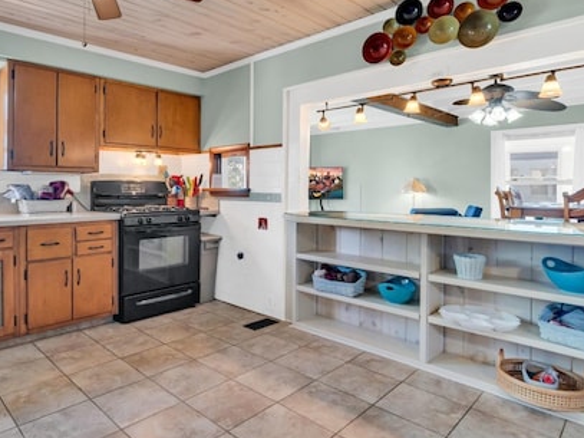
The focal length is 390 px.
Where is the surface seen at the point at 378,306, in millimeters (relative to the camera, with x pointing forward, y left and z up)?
(3044, -584, -614)

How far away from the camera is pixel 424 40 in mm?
2774

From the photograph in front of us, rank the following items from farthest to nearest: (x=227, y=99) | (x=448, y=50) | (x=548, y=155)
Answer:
(x=548, y=155), (x=227, y=99), (x=448, y=50)

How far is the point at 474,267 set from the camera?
2.73m

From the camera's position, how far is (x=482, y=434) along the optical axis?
2.22 meters

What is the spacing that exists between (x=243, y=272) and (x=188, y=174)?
138cm

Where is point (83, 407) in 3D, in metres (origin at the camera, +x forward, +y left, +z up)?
(2.11, 1.16, -1.03)

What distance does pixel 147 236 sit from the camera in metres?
3.48

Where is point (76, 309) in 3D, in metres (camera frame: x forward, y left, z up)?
(3.11, 1.80, -0.75)

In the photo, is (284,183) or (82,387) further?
(284,183)

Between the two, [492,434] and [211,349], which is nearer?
[492,434]

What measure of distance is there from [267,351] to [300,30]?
8.42 ft

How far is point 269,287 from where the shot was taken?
3.79 meters

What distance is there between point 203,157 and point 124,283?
5.54 ft

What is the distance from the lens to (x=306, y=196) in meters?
3.71

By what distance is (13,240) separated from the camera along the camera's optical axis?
8.88ft

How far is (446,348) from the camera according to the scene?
308 cm

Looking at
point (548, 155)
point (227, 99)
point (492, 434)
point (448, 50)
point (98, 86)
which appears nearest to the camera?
point (492, 434)

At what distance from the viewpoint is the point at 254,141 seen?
12.5 feet

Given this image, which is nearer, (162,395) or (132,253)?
(162,395)

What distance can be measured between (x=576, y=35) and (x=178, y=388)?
2.99 metres

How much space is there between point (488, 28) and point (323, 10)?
42.9 inches

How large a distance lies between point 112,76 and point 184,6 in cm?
130
